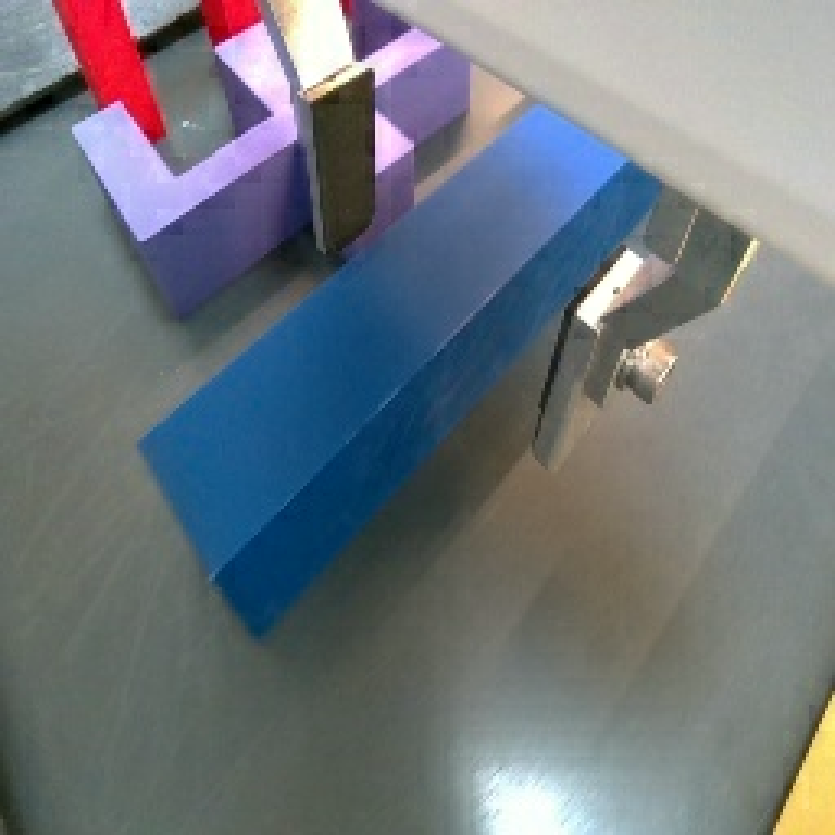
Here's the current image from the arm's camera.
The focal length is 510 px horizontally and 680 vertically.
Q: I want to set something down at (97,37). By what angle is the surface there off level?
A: 90°
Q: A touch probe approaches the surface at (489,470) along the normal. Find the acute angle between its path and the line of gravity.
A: 0°
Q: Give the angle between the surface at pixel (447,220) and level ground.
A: 0°
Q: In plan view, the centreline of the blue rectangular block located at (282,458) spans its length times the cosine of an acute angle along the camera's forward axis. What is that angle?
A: 47°
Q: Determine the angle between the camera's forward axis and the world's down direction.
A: 34°
